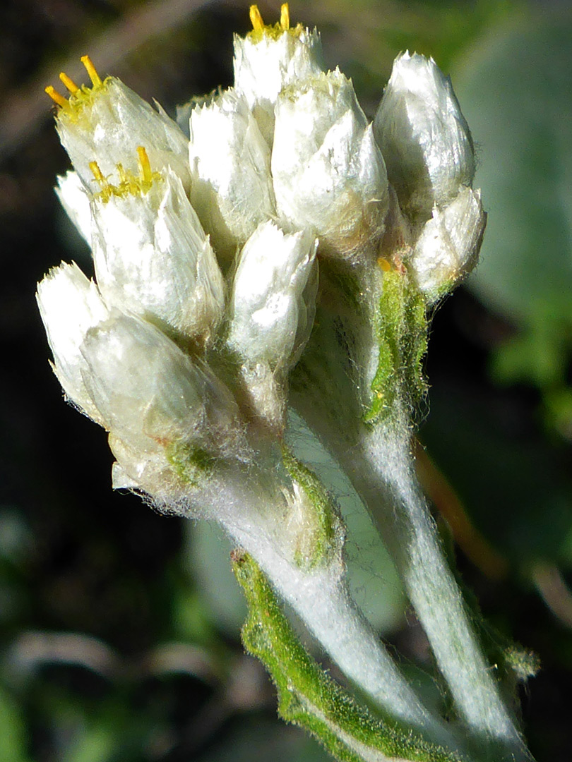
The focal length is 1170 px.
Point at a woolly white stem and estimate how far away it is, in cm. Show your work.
Position in the image: (324, 608)
Endpoints: (217, 485), (450, 748)
Size in the image = √((450 - 217)² + (748 - 485)²) = 351 px
Actual size ≈ 1.1 cm
Depth = focal length · actual size / size in the image = 1170 · 1.1 / 351 = 3.7 cm
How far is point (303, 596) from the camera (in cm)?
3.6
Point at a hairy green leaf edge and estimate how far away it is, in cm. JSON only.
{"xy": [399, 346], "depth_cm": 3.6}
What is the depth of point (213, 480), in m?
0.04
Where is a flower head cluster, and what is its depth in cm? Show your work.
Position in the image: (239, 240)
Endpoints: (72, 401), (430, 62)
Size in the image = √((430 - 72)² + (401 - 62)²) = 493 px
Actual size ≈ 1.5 cm
Depth = focal length · actual size / size in the image = 1170 · 1.5 / 493 = 3.6 cm
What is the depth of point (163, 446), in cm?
3.4
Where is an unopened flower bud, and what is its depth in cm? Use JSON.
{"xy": [328, 165], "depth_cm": 3.5}
